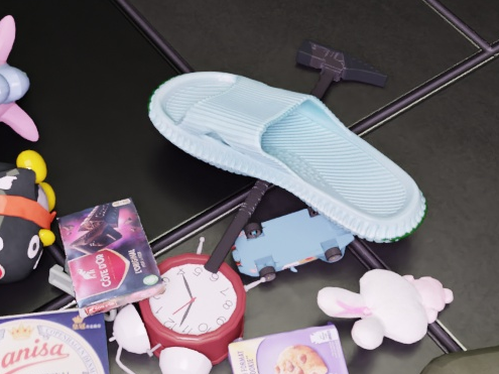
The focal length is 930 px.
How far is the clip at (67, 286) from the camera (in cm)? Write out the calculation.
Edge pixels: (49, 270), (115, 317)
Physical span ≈ 7.2 cm
Apparent span = √((115 - 49)² + (317 - 270)²) = 81 px
Depth = focal length · physical span / apparent span = 930 · 7.2 / 81 = 82.7 cm
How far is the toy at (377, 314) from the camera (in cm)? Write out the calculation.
Edge pixels: (321, 310), (452, 291)
Physical span ≈ 11.5 cm
Apparent span = √((452 - 321)² + (310 - 291)²) = 132 px
Depth = focal length · physical span / apparent span = 930 · 11.5 / 132 = 81.0 cm
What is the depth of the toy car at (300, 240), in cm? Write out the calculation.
Edge pixels: (235, 265), (351, 232)
Physical span ≈ 11.0 cm
Apparent span = √((351 - 235)² + (265 - 232)²) = 121 px
Depth = focal length · physical span / apparent span = 930 · 11.0 / 121 = 84.5 cm
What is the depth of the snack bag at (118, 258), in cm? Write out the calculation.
Edge pixels: (92, 207), (124, 305)
Physical span ≈ 9.1 cm
Apparent span = √((124 - 92)² + (305 - 207)²) = 103 px
Depth = focal length · physical span / apparent span = 930 · 9.1 / 103 = 82.2 cm
